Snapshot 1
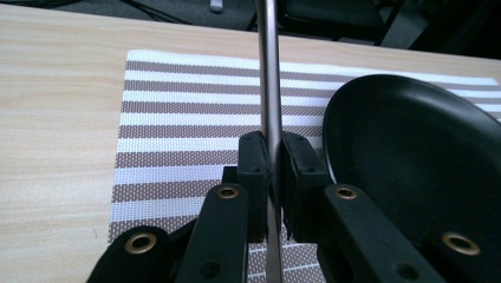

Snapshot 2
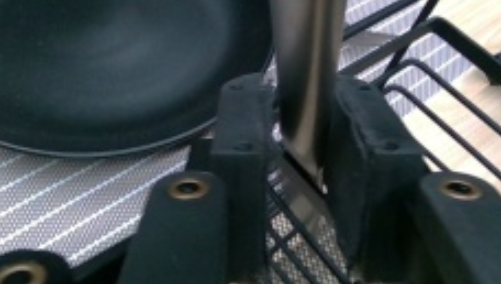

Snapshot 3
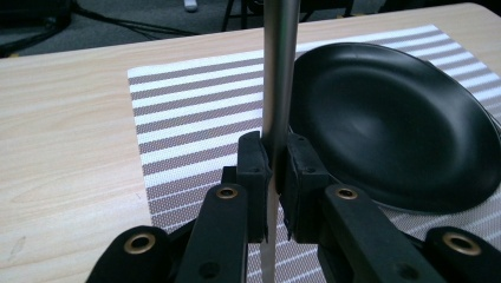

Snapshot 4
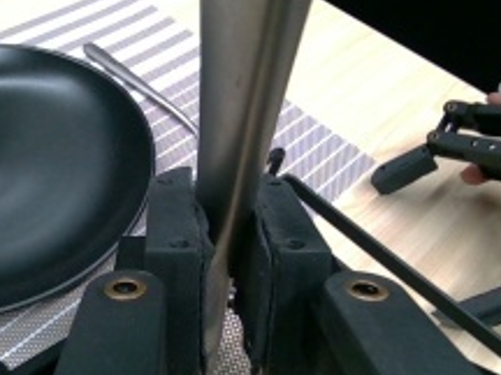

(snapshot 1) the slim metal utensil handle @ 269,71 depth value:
4 inches
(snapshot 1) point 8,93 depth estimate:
7 inches
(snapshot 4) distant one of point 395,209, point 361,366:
Point 395,209
